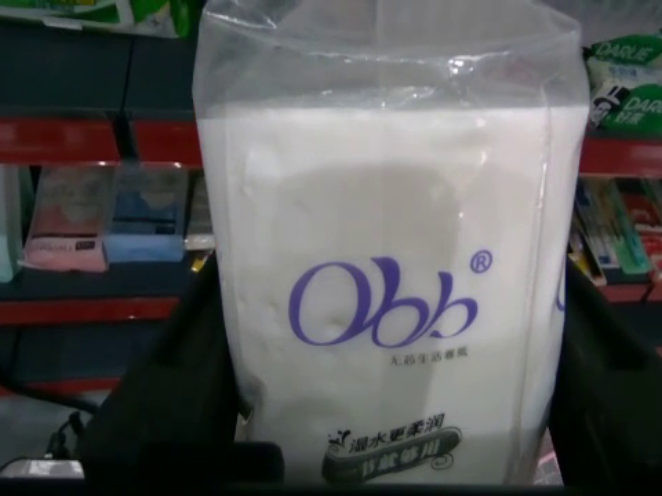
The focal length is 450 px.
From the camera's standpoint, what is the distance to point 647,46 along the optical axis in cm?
45.4

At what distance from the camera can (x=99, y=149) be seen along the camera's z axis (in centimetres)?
37.7

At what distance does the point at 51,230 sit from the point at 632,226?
42.24 inches

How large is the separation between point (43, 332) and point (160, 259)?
1.603 ft

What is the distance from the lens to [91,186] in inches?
29.15

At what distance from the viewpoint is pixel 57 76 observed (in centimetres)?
37.5

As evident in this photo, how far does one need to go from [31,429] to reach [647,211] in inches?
56.51

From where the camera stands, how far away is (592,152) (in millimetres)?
446

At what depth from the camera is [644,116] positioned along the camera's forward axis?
43.0 centimetres

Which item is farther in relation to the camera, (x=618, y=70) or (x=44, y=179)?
(x=44, y=179)

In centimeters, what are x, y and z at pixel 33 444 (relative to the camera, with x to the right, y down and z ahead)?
(-65.6, 43.5, 102.4)

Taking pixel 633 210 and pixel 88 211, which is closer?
pixel 88 211

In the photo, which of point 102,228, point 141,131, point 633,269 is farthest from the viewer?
point 633,269

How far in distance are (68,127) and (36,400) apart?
36.76 inches

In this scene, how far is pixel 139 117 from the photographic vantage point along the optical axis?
1.206 ft

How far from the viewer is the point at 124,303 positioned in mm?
723

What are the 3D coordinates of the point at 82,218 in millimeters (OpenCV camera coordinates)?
(-387, -46, 719)

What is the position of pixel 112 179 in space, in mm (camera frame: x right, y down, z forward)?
(-356, -111, 750)

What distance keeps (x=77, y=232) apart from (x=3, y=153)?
36.6 cm

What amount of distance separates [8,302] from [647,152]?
85.6 centimetres

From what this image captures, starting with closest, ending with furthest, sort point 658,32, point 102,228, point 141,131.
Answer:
point 141,131 → point 658,32 → point 102,228

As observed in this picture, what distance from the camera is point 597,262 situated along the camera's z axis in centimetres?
87.8

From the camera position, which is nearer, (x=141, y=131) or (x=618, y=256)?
(x=141, y=131)
